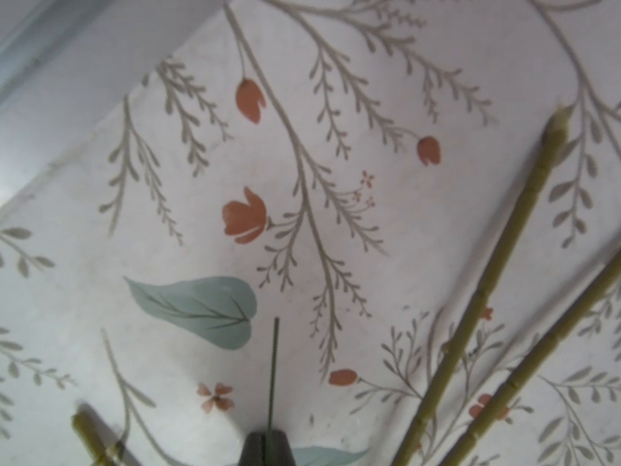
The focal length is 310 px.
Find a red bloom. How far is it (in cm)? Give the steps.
Location: (244, 216)
Edges: (227, 234), (262, 200)
Size in pixels = √((262 - 227)² + (234 - 200)²) = 49 px
True size ≈ 1.2 cm
Distance = focal length × true size / size in pixels = 310 × 1.2 / 49 = 7.6 cm
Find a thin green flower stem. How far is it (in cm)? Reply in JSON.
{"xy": [597, 289], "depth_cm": 8.8}
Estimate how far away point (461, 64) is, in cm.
7.1
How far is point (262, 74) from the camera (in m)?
0.069
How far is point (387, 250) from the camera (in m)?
0.082
